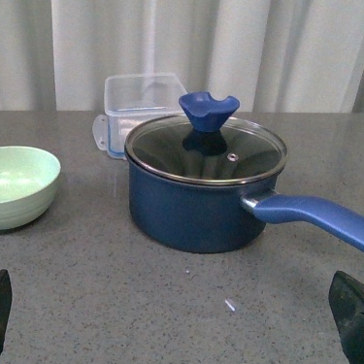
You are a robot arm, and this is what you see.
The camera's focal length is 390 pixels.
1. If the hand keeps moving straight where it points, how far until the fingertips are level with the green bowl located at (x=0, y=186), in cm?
35.1 cm
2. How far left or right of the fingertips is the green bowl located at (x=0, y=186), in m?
Left: 0.175 m
